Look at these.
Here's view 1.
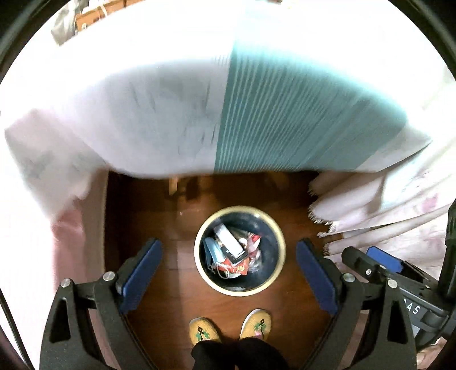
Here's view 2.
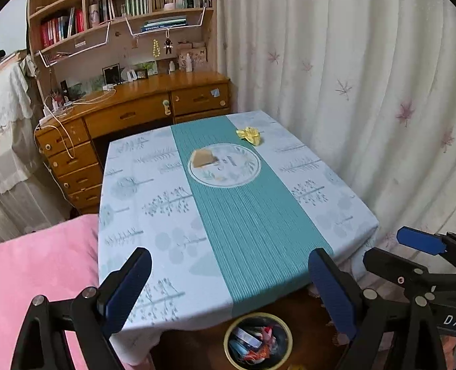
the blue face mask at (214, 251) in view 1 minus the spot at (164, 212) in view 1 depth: -18 cm
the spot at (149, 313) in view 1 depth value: 53 cm
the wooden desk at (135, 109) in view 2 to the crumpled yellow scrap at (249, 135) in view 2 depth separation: 32 cm
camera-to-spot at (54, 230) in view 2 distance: 52 cm
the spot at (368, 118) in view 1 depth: 12 cm
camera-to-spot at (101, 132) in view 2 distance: 96 cm
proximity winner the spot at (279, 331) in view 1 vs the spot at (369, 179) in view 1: the spot at (369, 179) in view 1
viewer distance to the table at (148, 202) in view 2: 47 cm
